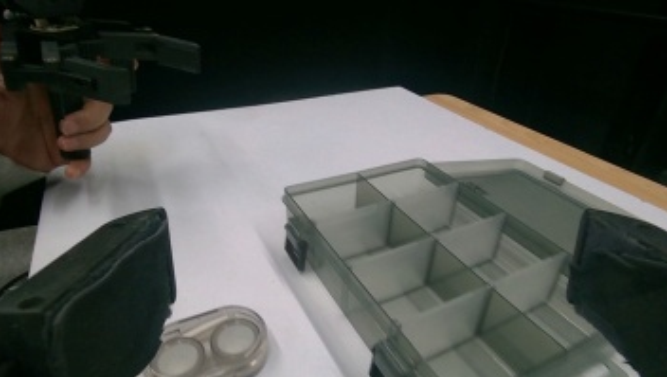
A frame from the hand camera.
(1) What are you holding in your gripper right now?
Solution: Nothing that I can see.
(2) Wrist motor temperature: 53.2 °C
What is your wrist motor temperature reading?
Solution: My wrist motor temperature reads 53.2 °C.
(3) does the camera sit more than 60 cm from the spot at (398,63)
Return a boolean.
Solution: true
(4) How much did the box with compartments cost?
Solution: I can't tell from the photo.
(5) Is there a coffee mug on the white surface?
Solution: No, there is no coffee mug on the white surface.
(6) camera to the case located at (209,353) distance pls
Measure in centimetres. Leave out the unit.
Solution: 21.0
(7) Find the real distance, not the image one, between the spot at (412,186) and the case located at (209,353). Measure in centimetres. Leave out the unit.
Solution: 22.0
